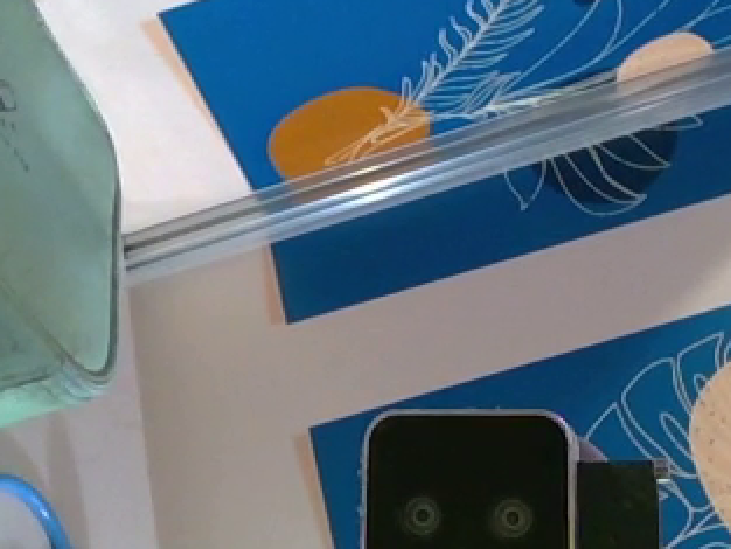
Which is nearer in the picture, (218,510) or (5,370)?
(5,370)

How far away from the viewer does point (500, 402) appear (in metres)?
0.83

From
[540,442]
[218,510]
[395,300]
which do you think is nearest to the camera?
[540,442]

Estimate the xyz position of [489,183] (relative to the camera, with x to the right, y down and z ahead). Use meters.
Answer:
(0.128, -0.094, 0.947)

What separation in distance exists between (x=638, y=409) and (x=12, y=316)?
0.57m

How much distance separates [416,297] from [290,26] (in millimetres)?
285

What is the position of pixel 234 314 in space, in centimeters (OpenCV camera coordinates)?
(-13.1, 4.0, 93.0)

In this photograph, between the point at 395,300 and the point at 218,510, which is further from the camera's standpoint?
the point at 395,300

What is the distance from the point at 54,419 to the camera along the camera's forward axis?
2.062ft

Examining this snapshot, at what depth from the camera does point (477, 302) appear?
886mm

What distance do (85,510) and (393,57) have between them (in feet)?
1.53

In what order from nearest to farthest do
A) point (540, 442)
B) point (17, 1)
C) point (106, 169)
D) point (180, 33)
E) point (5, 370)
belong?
point (540, 442) < point (5, 370) < point (17, 1) < point (106, 169) < point (180, 33)

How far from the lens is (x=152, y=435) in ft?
2.87

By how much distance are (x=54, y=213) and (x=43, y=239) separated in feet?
0.11

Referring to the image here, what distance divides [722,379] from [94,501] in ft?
1.76

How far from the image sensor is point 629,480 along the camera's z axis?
17.3cm

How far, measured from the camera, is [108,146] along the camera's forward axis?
0.61 metres

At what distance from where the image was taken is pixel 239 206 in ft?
3.13

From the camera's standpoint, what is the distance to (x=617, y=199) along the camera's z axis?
0.91 m

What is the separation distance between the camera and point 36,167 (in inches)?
19.35

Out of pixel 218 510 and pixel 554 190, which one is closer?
pixel 218 510

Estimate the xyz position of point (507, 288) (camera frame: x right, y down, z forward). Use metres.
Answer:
(0.139, 0.014, 0.887)

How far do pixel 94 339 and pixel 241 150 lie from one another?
0.43 m
